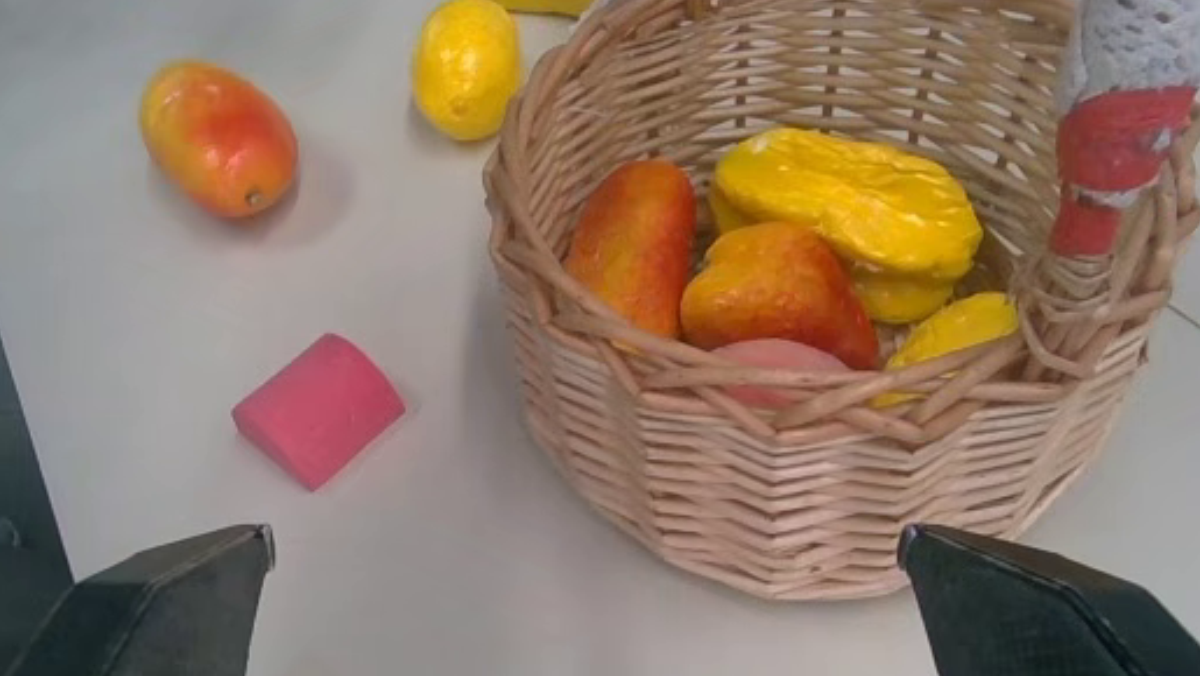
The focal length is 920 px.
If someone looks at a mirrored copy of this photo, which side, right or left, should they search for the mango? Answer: Right.
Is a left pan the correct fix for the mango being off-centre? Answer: Yes.
